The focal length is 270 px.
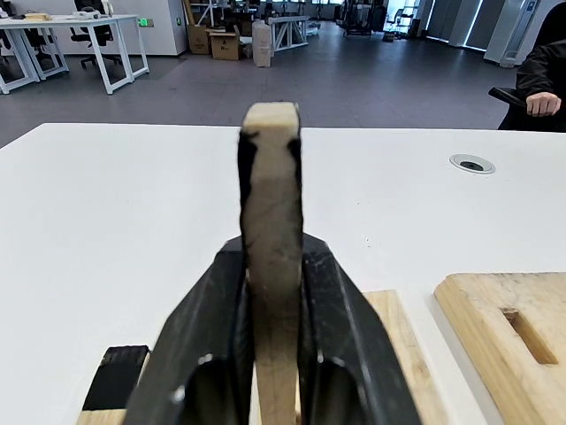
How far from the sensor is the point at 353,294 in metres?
0.06

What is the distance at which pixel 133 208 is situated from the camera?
1.018 ft

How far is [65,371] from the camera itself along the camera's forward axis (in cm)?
17.1

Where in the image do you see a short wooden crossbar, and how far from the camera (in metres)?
(271,221), 0.058 metres

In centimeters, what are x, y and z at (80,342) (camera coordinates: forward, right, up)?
(18.8, -14.2, -8.1)

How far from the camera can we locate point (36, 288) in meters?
0.22

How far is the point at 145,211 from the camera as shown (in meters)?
0.31

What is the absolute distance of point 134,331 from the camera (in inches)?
7.72

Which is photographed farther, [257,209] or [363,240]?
[363,240]

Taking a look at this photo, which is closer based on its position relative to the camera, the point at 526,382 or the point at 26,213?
the point at 526,382

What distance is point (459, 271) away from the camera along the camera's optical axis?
247mm

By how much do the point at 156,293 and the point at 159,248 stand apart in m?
0.06

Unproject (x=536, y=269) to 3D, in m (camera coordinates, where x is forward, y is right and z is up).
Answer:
(0.250, 0.237, -0.040)

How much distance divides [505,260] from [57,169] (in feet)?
1.80

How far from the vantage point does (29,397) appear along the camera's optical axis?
0.513 feet

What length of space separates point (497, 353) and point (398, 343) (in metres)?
0.06

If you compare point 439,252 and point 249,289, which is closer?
point 249,289

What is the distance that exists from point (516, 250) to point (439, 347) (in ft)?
0.53
